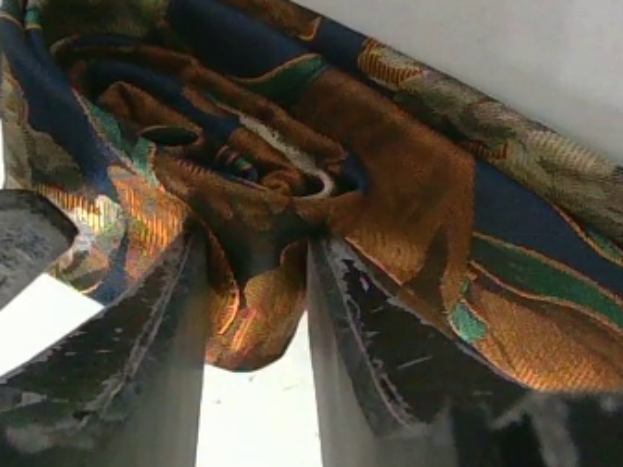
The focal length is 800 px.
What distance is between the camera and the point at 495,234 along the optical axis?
13.5 cm

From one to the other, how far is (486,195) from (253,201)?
1.54 inches

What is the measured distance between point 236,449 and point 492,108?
12.9 centimetres

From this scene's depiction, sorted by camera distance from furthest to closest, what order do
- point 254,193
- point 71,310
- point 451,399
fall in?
point 71,310, point 254,193, point 451,399

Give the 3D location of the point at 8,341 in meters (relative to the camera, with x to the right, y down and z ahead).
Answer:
(-0.108, 0.038, 0.281)

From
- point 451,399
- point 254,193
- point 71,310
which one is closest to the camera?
point 451,399

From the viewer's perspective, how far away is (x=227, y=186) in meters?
0.128

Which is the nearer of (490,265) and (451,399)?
(451,399)

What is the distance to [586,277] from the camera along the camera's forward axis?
0.420ft

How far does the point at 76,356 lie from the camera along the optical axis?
0.088m

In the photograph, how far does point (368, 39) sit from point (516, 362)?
0.063 metres

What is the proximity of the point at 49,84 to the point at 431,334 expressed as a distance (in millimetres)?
78

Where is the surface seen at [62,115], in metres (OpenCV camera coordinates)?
(-0.043, -0.020, 0.133)

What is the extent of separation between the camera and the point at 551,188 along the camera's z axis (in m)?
0.132

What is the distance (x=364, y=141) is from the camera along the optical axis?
0.145m

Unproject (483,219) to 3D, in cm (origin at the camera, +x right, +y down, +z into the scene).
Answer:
(2.8, -0.3, 13.6)

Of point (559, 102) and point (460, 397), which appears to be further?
point (559, 102)

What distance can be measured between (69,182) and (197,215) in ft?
0.084

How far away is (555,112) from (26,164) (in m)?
0.093

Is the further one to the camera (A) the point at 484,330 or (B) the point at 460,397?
(A) the point at 484,330

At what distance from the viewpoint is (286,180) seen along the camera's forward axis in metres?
0.137

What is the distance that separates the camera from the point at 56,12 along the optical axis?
0.146 m

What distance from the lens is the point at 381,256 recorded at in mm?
148
